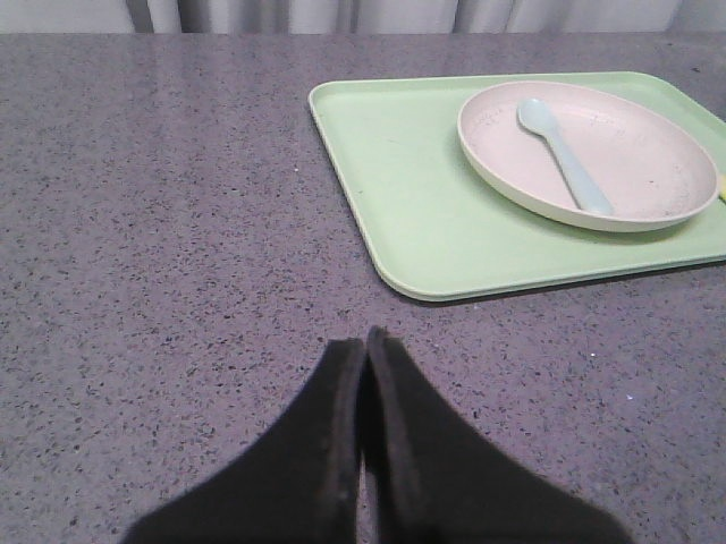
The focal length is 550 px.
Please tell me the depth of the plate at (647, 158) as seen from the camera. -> 18.3 inches
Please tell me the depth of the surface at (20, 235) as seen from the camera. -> 13.4 inches
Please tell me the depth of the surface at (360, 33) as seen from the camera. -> 25.1 inches
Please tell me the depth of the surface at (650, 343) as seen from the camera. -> 12.7 inches
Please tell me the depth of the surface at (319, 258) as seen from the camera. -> 13.7 inches
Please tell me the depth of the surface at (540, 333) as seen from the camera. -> 12.6 inches
